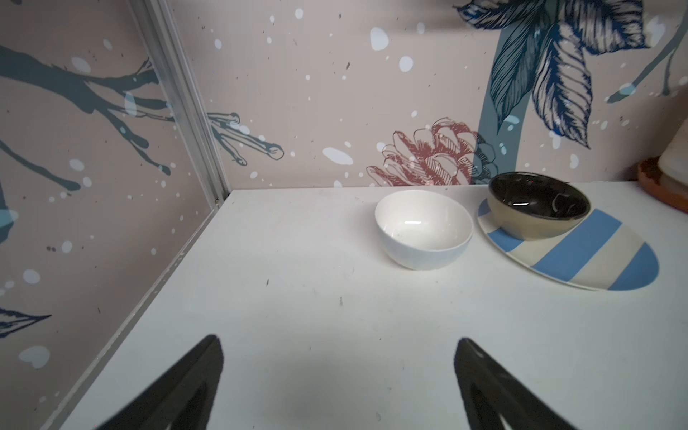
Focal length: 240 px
Estimate the camera's range to point (82, 290). In centimeters, please. Digits only.
28.5
From this vantage point, how far off is point (232, 267) in centimeters? Digits only.
34.3
From where this photo was taken, how far away is point (156, 95) in centimeters? Digits only.
39.4
Does point (481, 276) appear closer to the camera than point (298, 97) in this picture?
Yes.
Estimate the camera's range to point (164, 66). In centimeters, please. Digits only.
39.3
